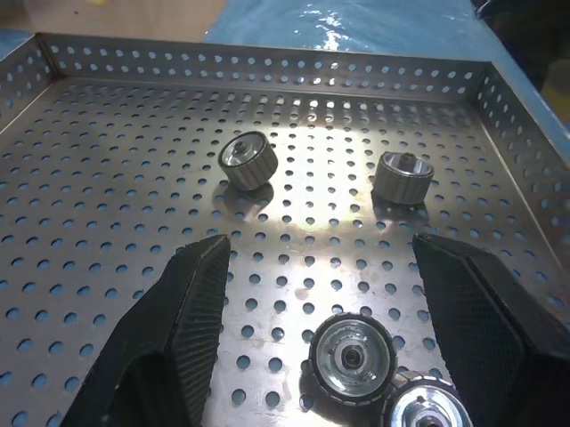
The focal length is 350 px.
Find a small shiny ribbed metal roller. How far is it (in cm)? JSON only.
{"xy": [248, 159], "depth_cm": 21.7}
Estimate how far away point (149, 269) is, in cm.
19.4
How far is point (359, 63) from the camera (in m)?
0.30
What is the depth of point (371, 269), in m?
0.20
